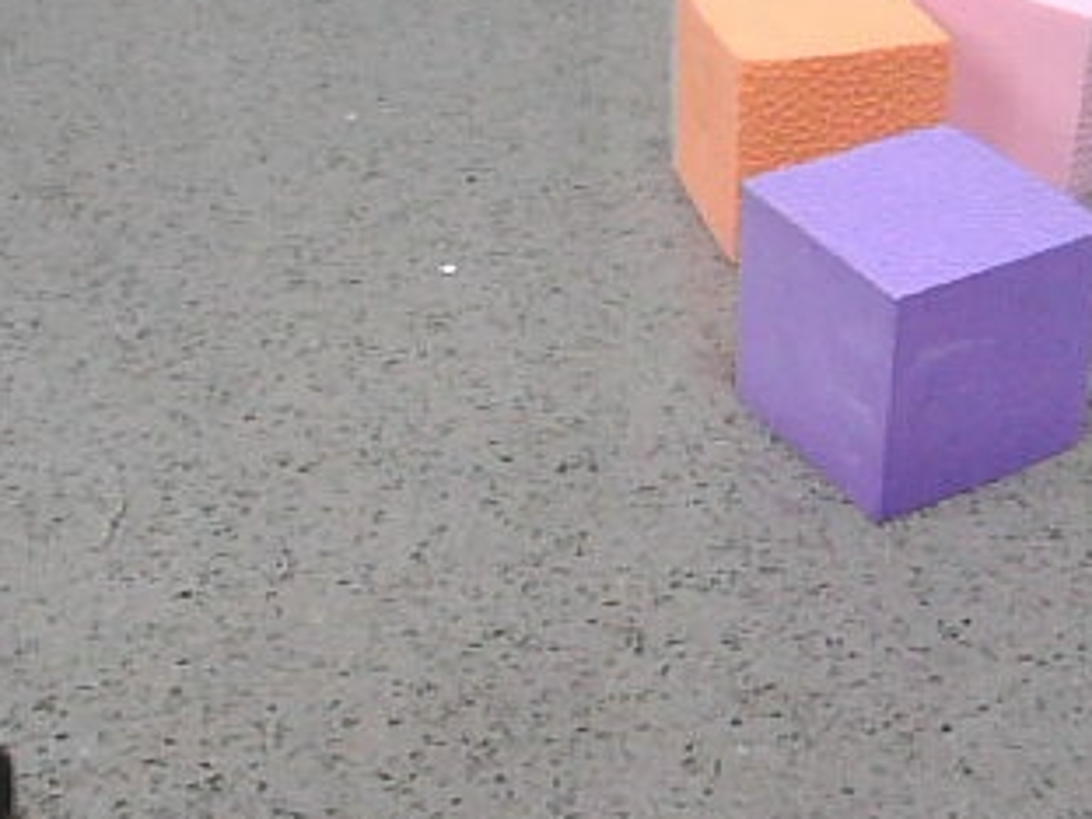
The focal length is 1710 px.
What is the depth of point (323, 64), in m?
0.580
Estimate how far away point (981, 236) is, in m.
0.367
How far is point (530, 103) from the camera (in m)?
0.560
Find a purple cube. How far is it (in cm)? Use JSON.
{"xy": [918, 302], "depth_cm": 35.2}
